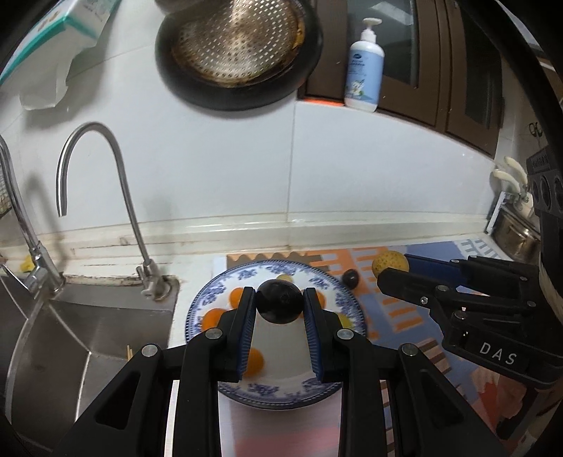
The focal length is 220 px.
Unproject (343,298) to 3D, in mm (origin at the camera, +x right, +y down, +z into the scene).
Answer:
(87, 81, 274)

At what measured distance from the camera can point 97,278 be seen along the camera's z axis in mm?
288

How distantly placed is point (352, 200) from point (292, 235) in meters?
0.127

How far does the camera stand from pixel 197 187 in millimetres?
312

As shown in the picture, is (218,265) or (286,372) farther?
(218,265)

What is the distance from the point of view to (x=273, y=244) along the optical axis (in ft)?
1.239

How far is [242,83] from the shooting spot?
20.9 cm

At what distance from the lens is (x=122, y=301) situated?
270 mm

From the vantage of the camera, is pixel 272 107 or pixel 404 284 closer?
pixel 404 284

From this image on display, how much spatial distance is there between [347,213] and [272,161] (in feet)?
0.564

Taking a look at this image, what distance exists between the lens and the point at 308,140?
30.0cm

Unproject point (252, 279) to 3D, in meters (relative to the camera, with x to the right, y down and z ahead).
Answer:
(-0.037, 0.058, 0.305)

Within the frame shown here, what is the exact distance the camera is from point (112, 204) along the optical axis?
29.3cm

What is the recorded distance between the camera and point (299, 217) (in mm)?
374

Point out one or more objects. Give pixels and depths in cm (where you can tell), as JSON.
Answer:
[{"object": "sink", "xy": [88, 338]}, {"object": "bent tap", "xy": [125, 182], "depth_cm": 19.5}, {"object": "round black pan", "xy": [239, 49]}, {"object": "white pump bottle", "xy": [364, 67], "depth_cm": 24.2}, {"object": "dark round fruit", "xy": [280, 304], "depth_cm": 11.2}]

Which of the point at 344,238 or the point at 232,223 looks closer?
the point at 232,223

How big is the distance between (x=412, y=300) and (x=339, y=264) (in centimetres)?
23.9

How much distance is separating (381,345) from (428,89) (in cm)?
52.3
